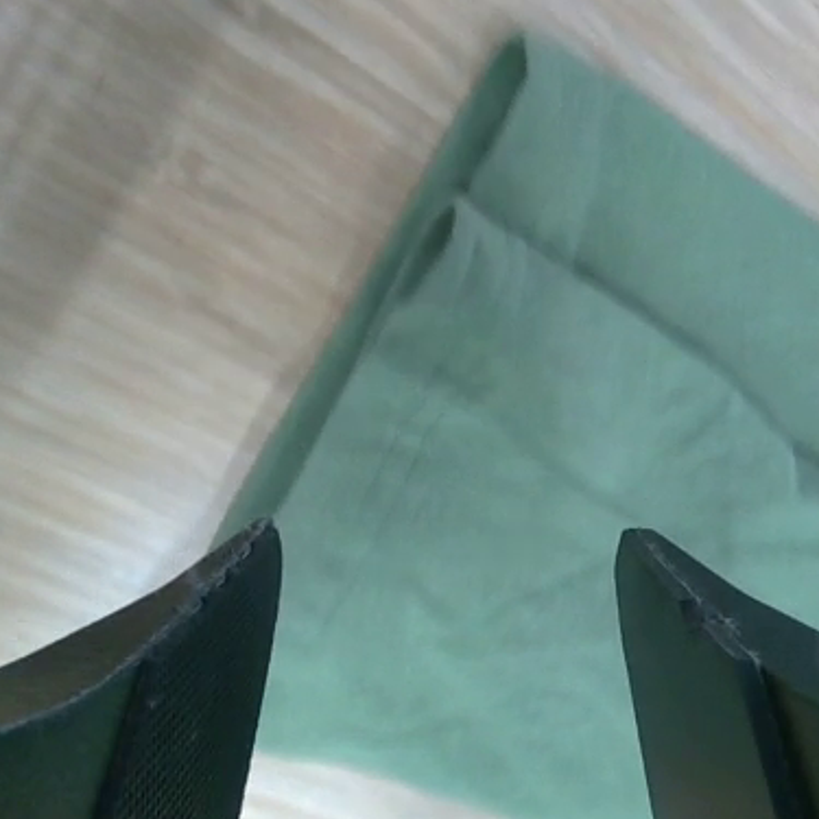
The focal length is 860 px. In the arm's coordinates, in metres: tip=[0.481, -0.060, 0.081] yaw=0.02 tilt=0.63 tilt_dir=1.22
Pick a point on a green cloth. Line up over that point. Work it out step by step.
Green cloth: at (599, 337)
Spot straight below the gripper: (388, 433)
Offset right in the image ~ 0.054 m
Offset up in the image ~ 0.022 m
Image right, in the arm's axes = (cos(yaw), sin(yaw)) = (cos(0.02), sin(0.02)) = (1.000, 0.020)
Image up, in the arm's axes = (-sin(yaw), cos(yaw)) = (-0.020, 1.000)
Move = offset right * image right + offset up * image up = 0.054 * (1.000, 0.020) + 0.022 * (-0.020, 1.000) = (0.054, 0.023) m
Goal = tip + move = (0.481, -0.060) + (0.054, 0.023) = (0.535, -0.037) m
Length of the move = sqrt(0.054**2 + 0.023**2) = 0.059 m
Lined up before moving (within 0.02 m)? 0.059 >= 0.02, so no
